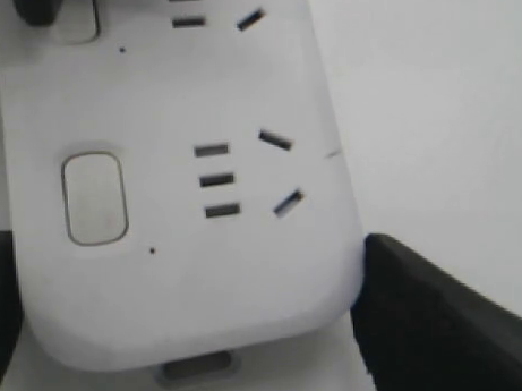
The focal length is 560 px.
fingertip distance (the power strip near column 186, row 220): 2.8 centimetres
distance, fingertips to the switch near column 91, row 175: 3.9 centimetres
